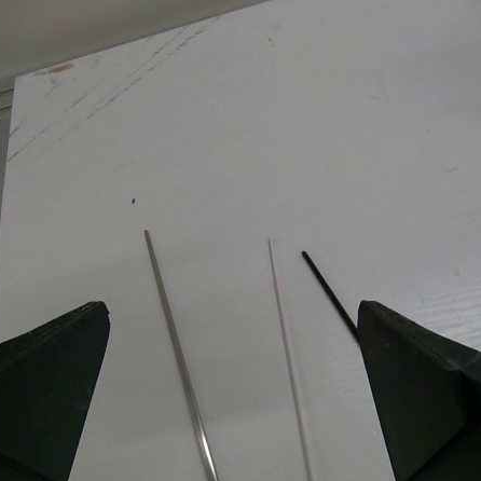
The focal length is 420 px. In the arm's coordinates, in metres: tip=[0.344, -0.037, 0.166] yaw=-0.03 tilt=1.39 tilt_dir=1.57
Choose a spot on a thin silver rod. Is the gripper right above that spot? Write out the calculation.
Thin silver rod: pixel (184, 378)
Where the gripper would land: (279, 397)
Error right in the picture ≈ -0.066 m
Error up in the picture ≈ 0.015 m
Picture right, in the arm's axes = (cos(yaw), sin(yaw)) = (cos(-0.03), sin(-0.03)) = (1.000, -0.030)
Picture up, in the arm's axes = (-sin(yaw), cos(yaw)) = (0.030, 1.000)
Move = error right × picture right + error up × picture up = -0.066 × (1.000, -0.030) + 0.015 × (0.030, 1.000) = (-0.066, 0.017) m
Target = tip + move = (0.344, -0.037) + (-0.066, 0.017) = (0.278, -0.020) m
Distance to move = √((-0.066)² + 0.017²) = 0.068 m
Lined up (within 0.02 m)? 0.068 ≥ 0.02, so no
